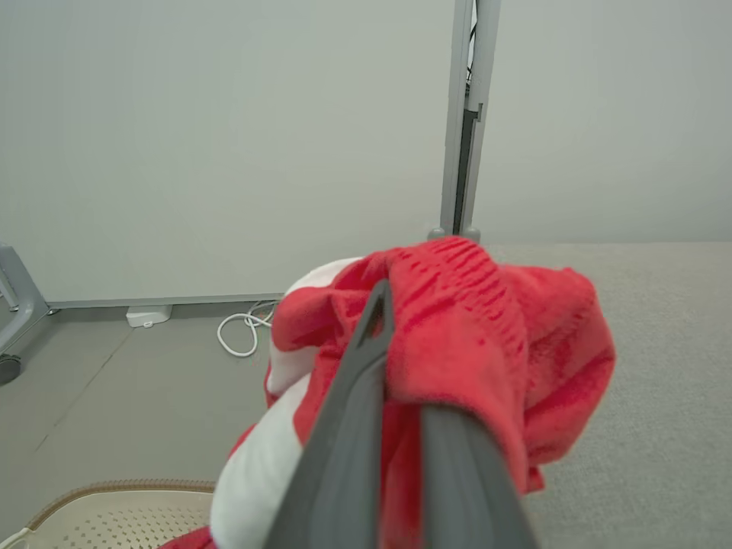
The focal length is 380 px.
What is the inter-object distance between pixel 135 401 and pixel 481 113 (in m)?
0.885

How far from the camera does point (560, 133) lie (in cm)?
69.7

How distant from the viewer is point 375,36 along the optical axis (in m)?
0.627

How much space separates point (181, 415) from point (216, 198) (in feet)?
1.420

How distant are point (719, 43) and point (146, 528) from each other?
1203 mm

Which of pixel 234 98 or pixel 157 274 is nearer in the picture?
pixel 234 98

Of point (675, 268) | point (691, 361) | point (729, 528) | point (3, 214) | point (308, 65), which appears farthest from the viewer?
point (3, 214)

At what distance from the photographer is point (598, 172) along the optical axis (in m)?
0.736

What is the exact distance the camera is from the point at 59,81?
2.218 ft

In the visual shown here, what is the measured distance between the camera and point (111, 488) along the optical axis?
46.7 centimetres

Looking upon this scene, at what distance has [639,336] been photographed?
0.329 metres

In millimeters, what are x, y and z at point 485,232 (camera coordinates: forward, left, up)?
(829, -271, 95)

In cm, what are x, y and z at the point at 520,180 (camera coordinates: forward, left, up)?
(75.7, -32.5, 20.0)

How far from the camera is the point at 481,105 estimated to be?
26.69 inches

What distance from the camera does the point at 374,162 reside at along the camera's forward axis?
2.455ft

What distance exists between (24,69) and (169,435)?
27.35 inches

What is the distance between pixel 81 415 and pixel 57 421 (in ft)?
0.138

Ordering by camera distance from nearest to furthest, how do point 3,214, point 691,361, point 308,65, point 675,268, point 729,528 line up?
point 729,528, point 691,361, point 675,268, point 308,65, point 3,214

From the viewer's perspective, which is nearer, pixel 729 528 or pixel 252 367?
pixel 729 528

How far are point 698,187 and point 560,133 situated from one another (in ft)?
1.222

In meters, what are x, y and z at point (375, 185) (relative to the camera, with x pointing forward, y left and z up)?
(0.774, -0.019, 0.185)

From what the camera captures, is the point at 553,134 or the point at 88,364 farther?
the point at 88,364

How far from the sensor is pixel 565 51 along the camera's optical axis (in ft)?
2.021
